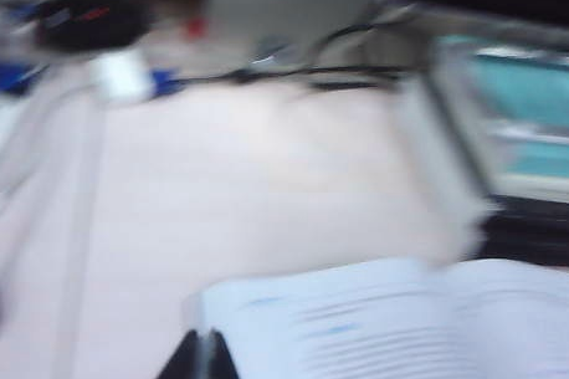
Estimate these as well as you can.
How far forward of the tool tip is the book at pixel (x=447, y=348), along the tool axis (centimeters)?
20 cm
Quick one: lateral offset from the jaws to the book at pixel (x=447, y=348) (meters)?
right: 0.14 m
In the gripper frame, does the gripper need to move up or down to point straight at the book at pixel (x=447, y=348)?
down
